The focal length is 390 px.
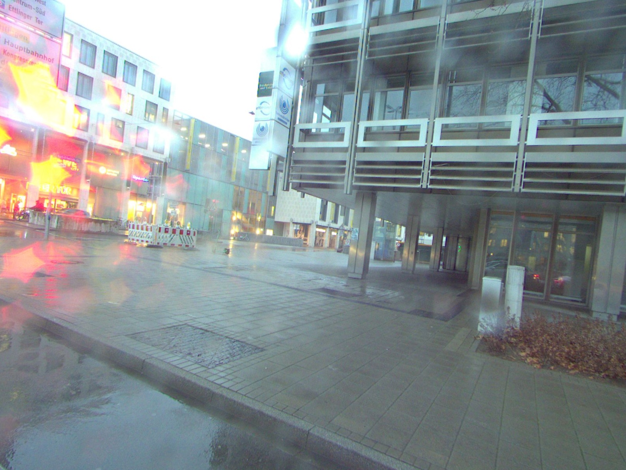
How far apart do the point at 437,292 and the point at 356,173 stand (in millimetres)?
4617

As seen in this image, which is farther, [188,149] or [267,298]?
[188,149]

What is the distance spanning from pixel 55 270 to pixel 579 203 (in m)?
14.0

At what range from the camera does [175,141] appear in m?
58.3

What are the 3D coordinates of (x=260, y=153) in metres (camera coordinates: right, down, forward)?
(-2.28, -3.38, 16.83)

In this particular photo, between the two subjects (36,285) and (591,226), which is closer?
(36,285)

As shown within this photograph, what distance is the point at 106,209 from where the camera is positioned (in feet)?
166

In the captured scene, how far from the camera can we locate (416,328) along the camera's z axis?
22.9 feet

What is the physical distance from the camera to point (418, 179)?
12.9 m

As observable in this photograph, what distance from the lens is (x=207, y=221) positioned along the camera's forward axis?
25164 mm

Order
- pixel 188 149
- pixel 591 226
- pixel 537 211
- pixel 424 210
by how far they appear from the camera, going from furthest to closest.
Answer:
pixel 188 149
pixel 424 210
pixel 591 226
pixel 537 211

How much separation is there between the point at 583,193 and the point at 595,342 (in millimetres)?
5521

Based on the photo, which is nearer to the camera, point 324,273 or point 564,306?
point 564,306

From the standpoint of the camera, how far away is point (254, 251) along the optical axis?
2821 centimetres

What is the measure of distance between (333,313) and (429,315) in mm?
2547

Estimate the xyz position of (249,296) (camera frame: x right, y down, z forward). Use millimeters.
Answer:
(-1368, 1259, 8228)

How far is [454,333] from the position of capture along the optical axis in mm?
6904

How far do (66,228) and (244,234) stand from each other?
38008 millimetres

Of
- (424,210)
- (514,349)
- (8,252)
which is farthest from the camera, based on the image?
(424,210)

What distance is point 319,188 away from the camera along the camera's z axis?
14681 millimetres

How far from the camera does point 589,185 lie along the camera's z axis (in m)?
10.7

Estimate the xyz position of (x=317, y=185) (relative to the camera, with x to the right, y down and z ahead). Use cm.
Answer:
(17, -178, 1471)

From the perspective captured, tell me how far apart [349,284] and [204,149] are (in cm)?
5608
